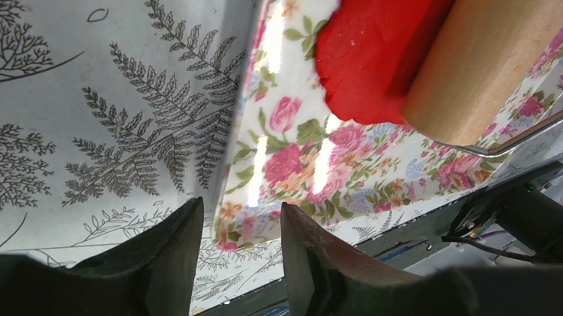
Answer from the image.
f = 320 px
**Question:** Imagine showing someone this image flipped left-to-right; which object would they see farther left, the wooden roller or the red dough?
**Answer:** The wooden roller.

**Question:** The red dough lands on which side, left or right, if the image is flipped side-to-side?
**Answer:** Left.

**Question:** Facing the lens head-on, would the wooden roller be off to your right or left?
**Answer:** Left.

